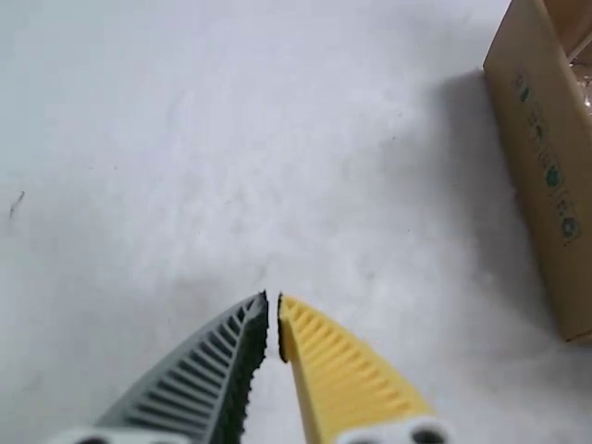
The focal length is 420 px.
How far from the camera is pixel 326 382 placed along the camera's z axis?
98 millimetres

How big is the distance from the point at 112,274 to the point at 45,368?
0.153 ft

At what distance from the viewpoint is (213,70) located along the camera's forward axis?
259 millimetres

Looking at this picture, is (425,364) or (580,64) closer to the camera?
(425,364)

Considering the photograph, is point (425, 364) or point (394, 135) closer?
point (425, 364)

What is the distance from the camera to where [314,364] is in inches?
4.11

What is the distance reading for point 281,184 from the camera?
8.62 inches

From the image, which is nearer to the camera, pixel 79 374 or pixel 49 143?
pixel 79 374

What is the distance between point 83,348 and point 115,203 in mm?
72

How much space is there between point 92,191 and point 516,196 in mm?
218

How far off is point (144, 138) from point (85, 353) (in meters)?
0.118

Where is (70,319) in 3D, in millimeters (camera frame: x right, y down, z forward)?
(-101, 43, 187)

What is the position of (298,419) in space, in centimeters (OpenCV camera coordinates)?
(0.0, 7.9, 16.8)

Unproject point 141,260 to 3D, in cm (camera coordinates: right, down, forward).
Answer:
(-7.5, 1.8, 20.1)

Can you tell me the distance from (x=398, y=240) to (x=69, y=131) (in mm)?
191

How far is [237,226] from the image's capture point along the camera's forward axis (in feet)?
0.682

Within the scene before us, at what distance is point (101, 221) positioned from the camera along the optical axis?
0.210 meters

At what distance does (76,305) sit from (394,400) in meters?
0.156

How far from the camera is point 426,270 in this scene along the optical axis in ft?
0.639

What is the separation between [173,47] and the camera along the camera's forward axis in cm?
27.0

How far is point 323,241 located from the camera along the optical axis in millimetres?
203
